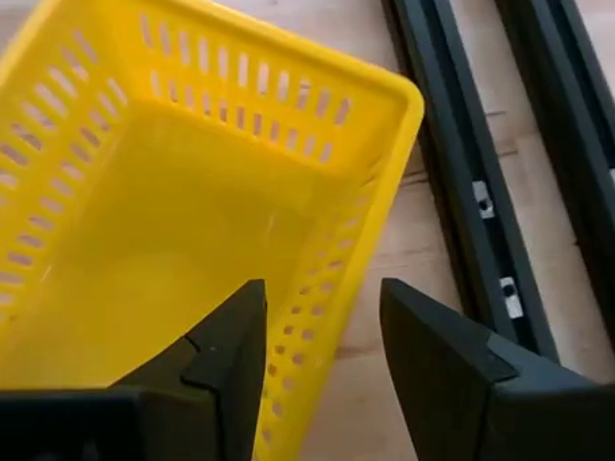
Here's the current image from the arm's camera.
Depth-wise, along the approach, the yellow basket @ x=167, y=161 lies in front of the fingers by 8.4 cm.
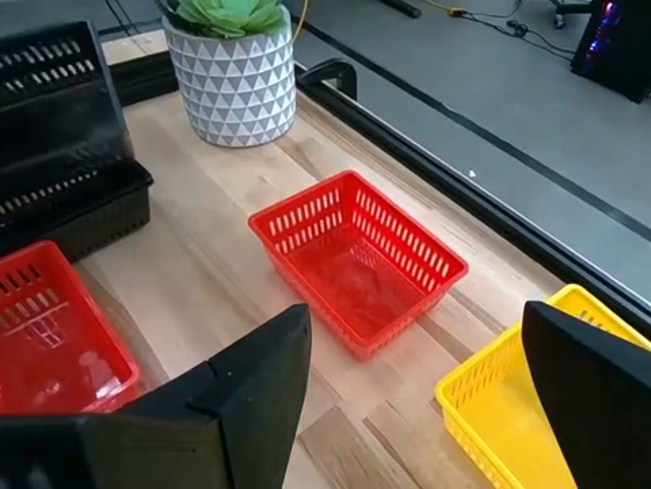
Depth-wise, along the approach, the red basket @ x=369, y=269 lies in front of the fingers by 28.0 cm.
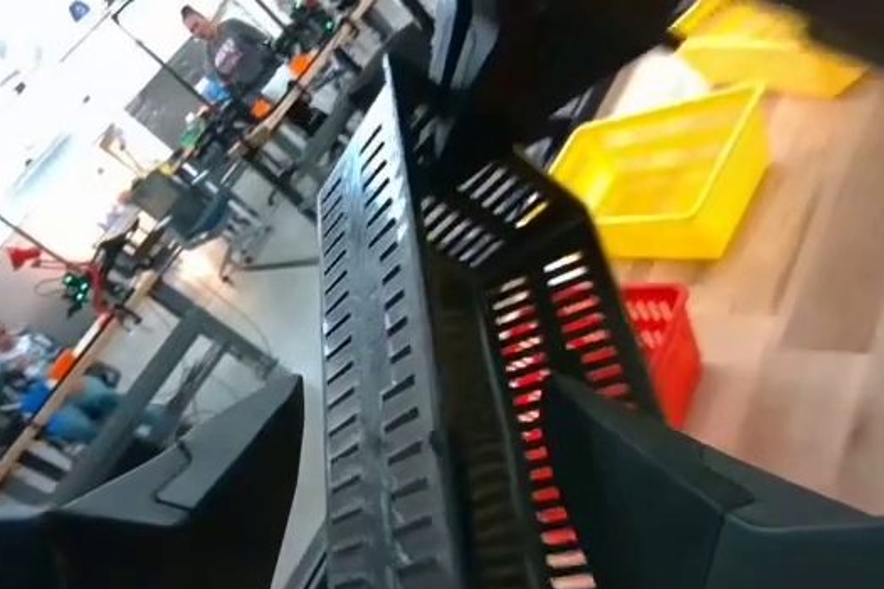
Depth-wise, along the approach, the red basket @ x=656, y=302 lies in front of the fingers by 20.6 cm.
